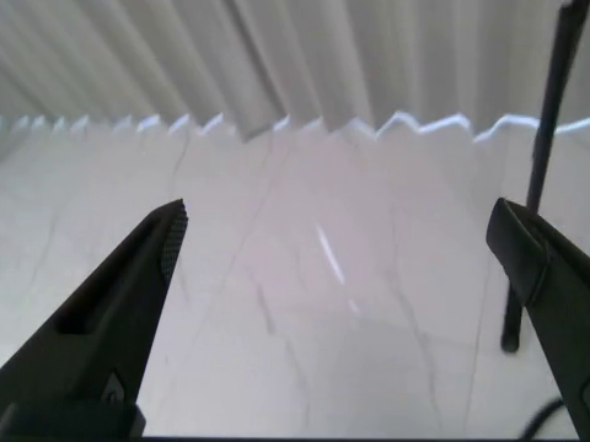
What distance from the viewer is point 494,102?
126.7 centimetres

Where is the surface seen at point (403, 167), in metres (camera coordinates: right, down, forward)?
(0.374, -0.183, 1.364)

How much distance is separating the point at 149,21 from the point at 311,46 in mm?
643

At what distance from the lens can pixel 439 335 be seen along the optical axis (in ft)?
3.35

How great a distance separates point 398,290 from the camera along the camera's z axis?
3.699ft

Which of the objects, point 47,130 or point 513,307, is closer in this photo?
point 513,307

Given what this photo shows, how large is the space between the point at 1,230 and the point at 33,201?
0.18 m

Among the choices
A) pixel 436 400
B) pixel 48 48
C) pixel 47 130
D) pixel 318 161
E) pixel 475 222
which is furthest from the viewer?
pixel 47 130

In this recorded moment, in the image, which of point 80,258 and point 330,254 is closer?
point 330,254

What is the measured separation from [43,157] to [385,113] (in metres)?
1.78

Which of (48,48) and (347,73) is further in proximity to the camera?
(48,48)

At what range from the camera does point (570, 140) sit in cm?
121.4

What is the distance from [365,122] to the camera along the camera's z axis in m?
1.50

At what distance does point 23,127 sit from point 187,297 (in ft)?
5.94

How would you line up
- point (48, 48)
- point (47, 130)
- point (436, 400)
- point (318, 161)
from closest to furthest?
1. point (436, 400)
2. point (318, 161)
3. point (48, 48)
4. point (47, 130)

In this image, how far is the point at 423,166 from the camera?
4.404 feet

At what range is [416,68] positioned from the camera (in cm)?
126.3

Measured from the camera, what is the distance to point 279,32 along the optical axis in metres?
1.30

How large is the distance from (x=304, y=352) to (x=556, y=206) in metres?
0.82

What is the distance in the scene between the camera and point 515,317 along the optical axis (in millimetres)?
953

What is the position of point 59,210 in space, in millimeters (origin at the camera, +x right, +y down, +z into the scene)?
(-1061, -47, 1829)

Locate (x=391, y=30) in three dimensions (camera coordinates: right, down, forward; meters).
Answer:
(0.292, -0.576, 1.195)

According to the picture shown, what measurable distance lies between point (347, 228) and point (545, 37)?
0.77 m
